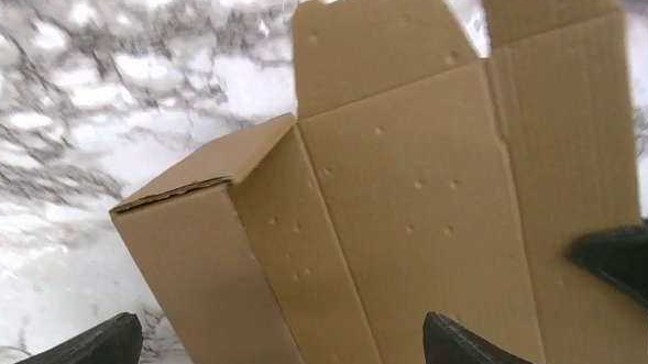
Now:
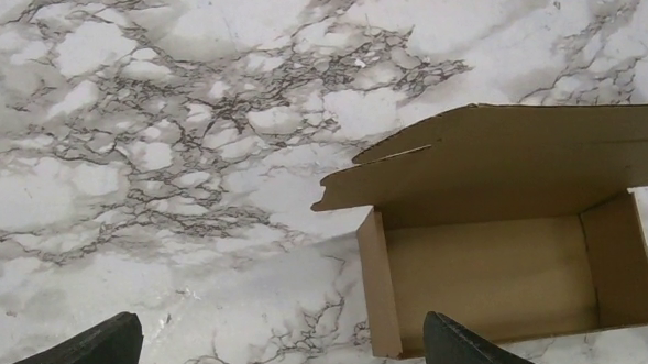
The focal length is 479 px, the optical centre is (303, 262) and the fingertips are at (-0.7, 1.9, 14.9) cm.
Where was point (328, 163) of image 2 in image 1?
[203, 140]
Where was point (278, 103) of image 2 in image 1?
[157, 51]
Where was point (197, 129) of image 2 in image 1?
[43, 57]
